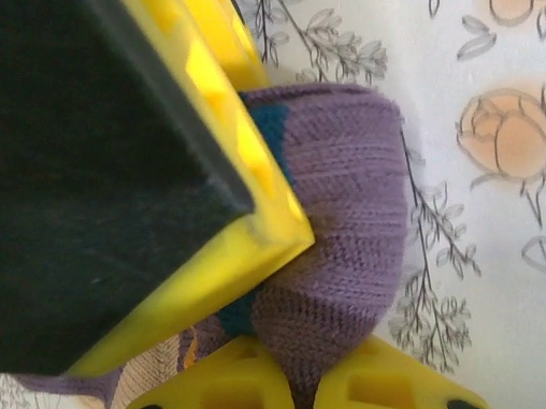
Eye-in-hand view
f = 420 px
In this photo, of point x=407, y=73 and point x=76, y=351, the one closer to the camera is point x=76, y=351.
Judging by eye, point x=354, y=275 is 3.0 inches from the camera.
The 3D distance between point x=196, y=348 and point x=415, y=407 comes to 1.9 inches.
The camera's distance to point x=415, y=407 comes out to 2.5 inches.
Measured from the camera, point x=399, y=212 is 3.2 inches away.
The camera sees point x=196, y=348 at a depth of 3.7 inches.
Point x=444, y=195 has a depth from the camera of 3.4 inches.
